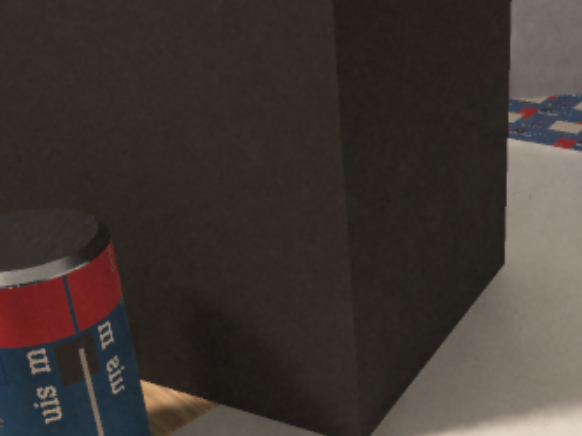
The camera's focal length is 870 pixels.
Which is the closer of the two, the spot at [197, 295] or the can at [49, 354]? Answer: The nearer one is the can at [49, 354].
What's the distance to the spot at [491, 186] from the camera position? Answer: Close to 52.4 cm.
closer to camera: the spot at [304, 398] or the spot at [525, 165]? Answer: The spot at [304, 398] is closer to the camera.
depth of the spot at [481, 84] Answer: Around 48.0 cm.
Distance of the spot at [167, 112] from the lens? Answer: 40.3 cm.
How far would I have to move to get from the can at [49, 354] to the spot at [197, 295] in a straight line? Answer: I'd say 8.7 cm.
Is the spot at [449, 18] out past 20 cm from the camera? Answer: Yes.
